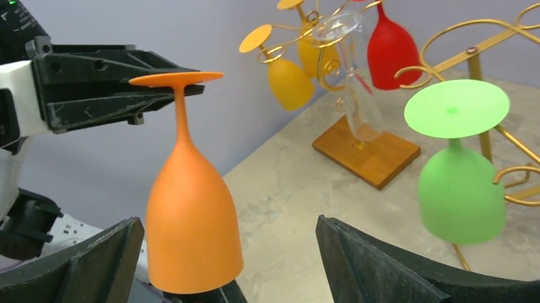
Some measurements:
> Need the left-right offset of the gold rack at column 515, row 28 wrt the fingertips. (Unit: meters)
For the gold rack at column 515, row 28: 0.27 meters to the right.
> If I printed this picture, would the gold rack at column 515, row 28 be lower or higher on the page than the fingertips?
In the picture, the gold rack at column 515, row 28 appears higher than the fingertips.
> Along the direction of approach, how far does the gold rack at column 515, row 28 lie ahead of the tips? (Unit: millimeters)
Something like 206 millimeters.
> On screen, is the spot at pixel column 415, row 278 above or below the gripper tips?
The spot at pixel column 415, row 278 appears below the gripper tips in the picture.
